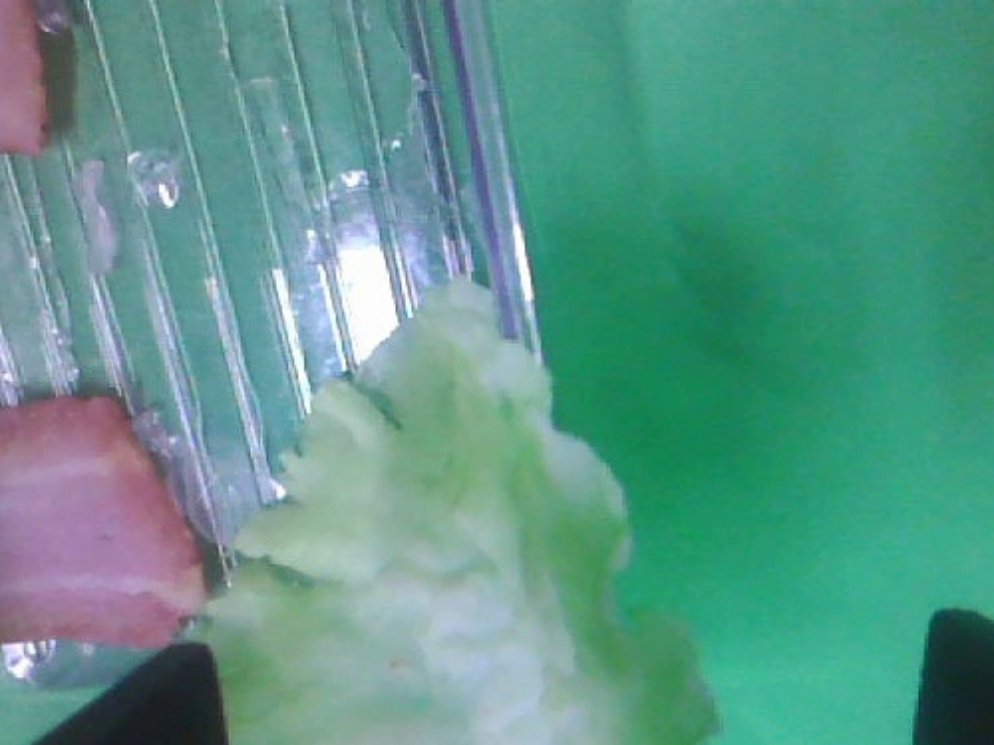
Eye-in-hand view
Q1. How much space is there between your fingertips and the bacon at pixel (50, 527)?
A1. 11.5 centimetres.

